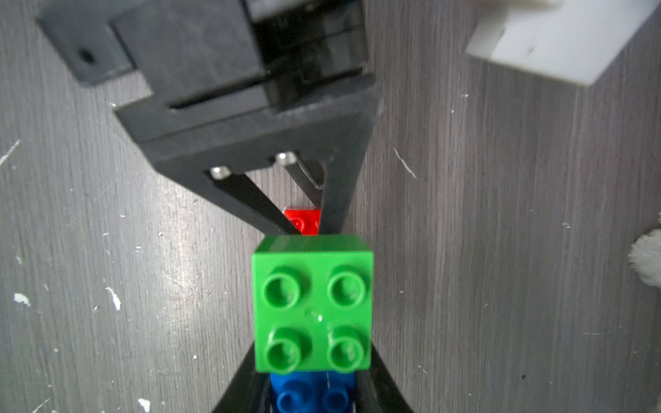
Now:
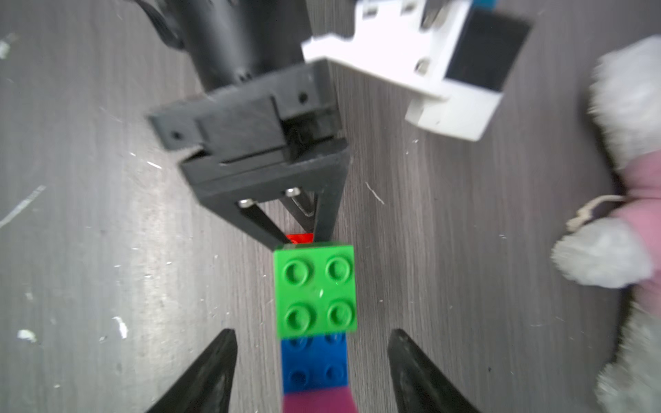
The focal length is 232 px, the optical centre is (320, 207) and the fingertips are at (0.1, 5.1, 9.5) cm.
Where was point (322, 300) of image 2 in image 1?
[321, 326]
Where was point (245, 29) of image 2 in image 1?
out of view
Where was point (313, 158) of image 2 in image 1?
[316, 102]
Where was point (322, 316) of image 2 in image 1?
[320, 349]
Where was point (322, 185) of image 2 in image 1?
[330, 149]
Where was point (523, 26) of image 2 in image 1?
out of view
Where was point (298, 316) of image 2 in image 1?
[285, 347]
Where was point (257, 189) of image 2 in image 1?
[231, 152]
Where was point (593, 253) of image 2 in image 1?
out of view
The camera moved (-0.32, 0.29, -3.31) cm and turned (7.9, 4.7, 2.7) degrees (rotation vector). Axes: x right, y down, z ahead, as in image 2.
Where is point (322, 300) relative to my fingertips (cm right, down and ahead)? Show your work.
Same point in image 1: (321, 326)
Lens distortion: small
Corrected for the turn = (321, 326) rotated by (-7.9, -4.7, -2.7) degrees = (308, 370)
Shift in y = 370 - 300 = 70 px
Pixels from centre = 370 - 207 = 163 px
Depth = (focal length * move down - pixels from centre * move ahead) / shift = (232 * 0.29 - 163 * (-3.31)) / 70 = (67.28 - (-539.53)) / 70 = 606.81 / 70 = 8.7 cm
Right of the camera ~ 0.1 cm
Down from the camera ~ 3.2 cm
From the fingertips = (right, down, depth) - fingertips = (0.1, 3.2, 8.7) - (0.1, 5.1, 9.5) = (0.0, -1.9, -0.8) cm
Would the fingertips close on that exact spot? no
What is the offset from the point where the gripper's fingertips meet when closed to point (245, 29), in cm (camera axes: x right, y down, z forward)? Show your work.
Same point in image 1: out of view, so can't triangulate
Depth by eye ~ 8.7 cm
Right of the camera ~ -2.8 cm
Down from the camera ~ -6.3 cm
From the fingertips = (right, down, depth) - fingertips = (-2.8, -6.3, 8.7) - (0.1, 5.1, 9.5) = (-2.9, -11.4, -0.8) cm
Would the fingertips close on that exact spot? no
